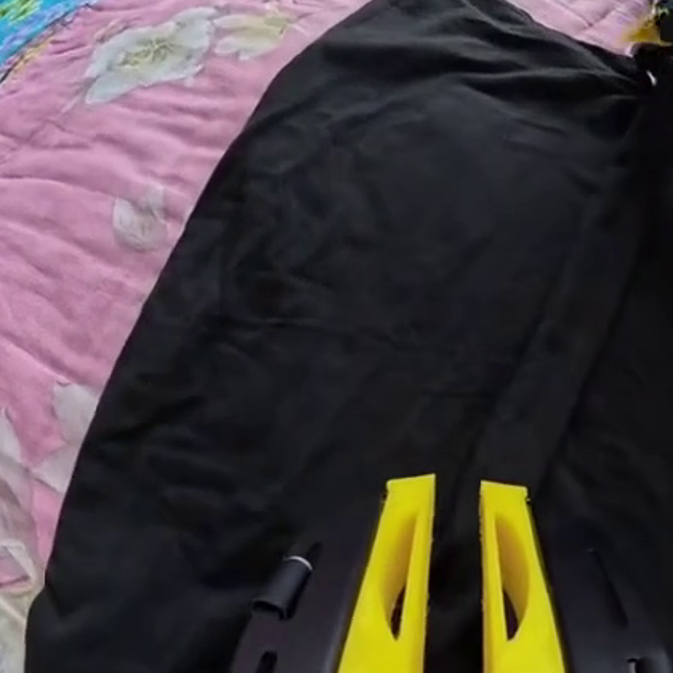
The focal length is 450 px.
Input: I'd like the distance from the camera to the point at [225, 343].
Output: 0.254 metres
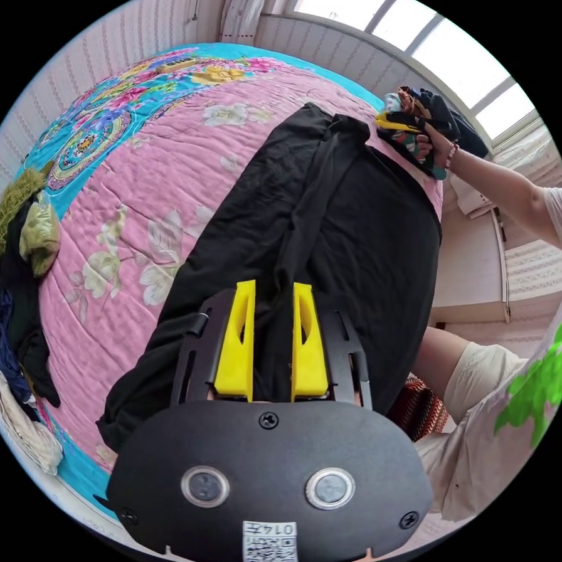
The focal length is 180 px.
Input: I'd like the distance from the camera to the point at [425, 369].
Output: 0.429 metres
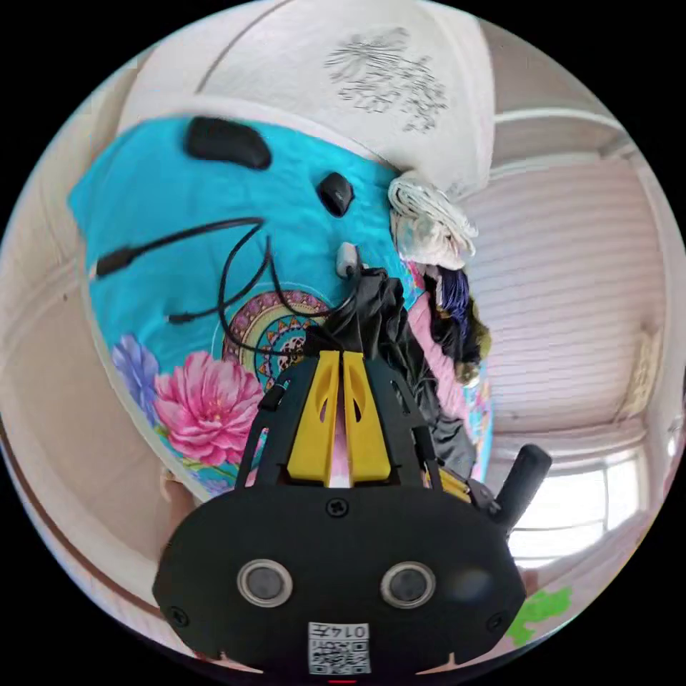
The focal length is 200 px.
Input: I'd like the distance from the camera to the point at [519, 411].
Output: 2.292 metres
